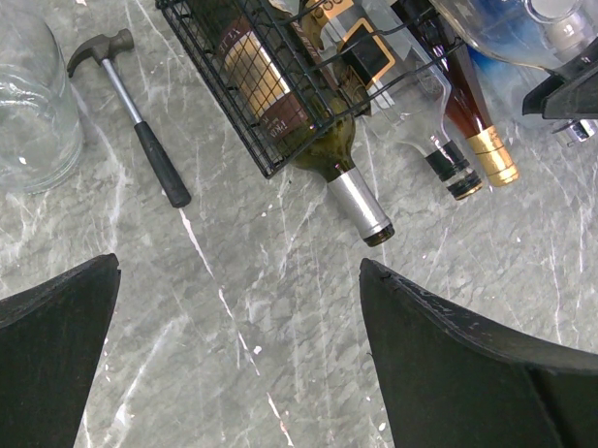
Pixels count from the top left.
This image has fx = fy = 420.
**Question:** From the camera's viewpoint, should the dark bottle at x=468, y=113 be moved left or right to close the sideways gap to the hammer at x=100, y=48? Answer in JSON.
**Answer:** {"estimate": "left"}

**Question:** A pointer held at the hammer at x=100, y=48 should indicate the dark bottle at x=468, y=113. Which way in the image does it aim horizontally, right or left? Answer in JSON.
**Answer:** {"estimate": "right"}

